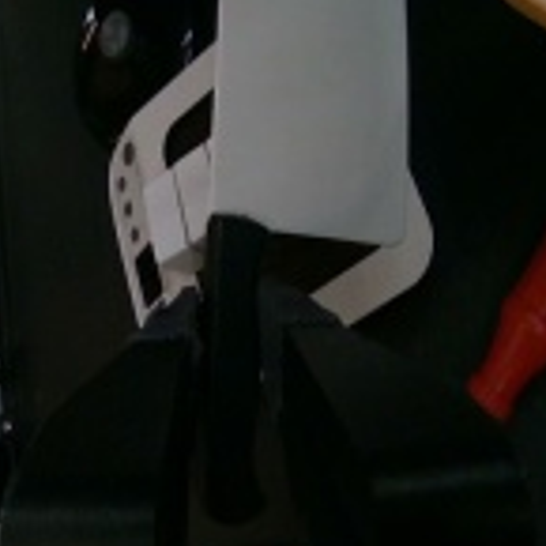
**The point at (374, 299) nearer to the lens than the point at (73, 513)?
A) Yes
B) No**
B

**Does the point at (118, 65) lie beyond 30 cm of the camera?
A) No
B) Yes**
B

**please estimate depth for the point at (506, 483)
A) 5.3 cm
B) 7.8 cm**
B

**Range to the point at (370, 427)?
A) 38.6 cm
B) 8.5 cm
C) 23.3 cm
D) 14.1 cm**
B

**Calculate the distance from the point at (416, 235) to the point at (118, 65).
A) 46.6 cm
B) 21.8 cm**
B

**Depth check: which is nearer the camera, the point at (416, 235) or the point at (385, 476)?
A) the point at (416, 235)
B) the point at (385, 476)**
B

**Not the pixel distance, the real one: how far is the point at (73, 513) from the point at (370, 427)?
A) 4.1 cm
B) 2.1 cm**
A

